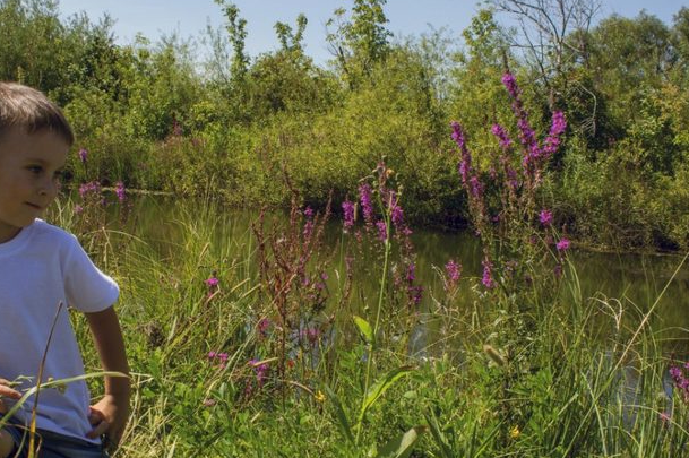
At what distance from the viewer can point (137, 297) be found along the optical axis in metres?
3.80

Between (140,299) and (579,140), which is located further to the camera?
(579,140)

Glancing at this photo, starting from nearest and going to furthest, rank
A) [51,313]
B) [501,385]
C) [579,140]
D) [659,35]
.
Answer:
[51,313]
[501,385]
[579,140]
[659,35]

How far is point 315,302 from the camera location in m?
3.49

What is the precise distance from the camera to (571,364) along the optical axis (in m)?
2.93

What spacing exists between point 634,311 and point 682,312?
1.15 metres

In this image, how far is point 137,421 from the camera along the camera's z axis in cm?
239

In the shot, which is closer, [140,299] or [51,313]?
[51,313]

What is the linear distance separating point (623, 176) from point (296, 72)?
12.0 m

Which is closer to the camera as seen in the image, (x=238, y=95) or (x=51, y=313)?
(x=51, y=313)

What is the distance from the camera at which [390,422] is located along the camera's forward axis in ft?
7.13

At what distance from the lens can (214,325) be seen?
3614 millimetres

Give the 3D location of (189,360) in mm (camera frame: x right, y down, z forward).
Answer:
(-625, 529, 3130)

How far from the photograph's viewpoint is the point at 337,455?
1.80 meters

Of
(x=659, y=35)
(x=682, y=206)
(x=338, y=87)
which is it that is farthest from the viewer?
(x=659, y=35)

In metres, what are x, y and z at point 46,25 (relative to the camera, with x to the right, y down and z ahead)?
(-9.58, -6.56, 25.17)

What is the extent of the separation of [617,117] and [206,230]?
15303 millimetres

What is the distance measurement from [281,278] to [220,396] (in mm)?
1443

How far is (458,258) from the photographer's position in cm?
1013

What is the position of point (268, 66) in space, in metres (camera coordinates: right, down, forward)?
(-2.37, -5.07, 24.75)

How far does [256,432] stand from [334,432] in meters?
0.23

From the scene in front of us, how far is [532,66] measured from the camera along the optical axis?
58.0ft

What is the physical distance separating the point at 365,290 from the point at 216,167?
10693 mm
